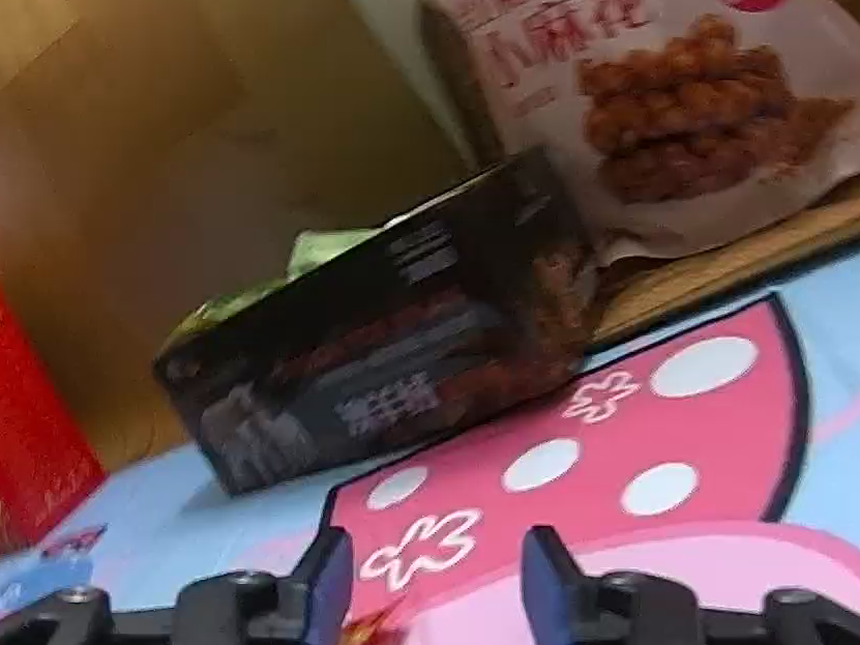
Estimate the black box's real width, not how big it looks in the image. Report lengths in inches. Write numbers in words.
Three inches
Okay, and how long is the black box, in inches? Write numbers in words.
Nine inches
